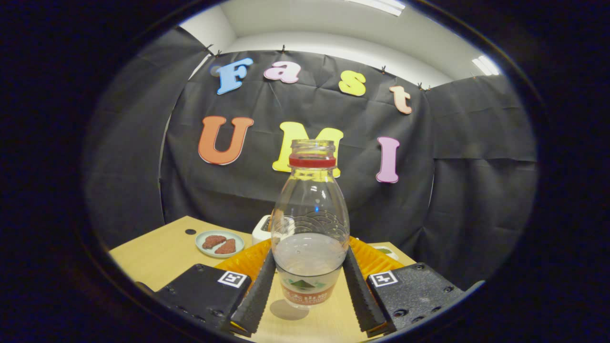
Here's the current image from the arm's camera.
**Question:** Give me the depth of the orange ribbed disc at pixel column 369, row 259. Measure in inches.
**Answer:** 3.5 in

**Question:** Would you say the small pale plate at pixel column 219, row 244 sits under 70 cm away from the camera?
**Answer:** yes

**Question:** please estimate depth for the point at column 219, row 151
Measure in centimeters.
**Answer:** 71.1 cm

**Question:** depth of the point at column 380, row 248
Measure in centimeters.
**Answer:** 60.7 cm

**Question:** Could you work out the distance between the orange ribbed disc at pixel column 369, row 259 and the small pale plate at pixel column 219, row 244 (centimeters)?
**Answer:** 58.5 cm

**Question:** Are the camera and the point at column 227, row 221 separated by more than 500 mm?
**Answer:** yes

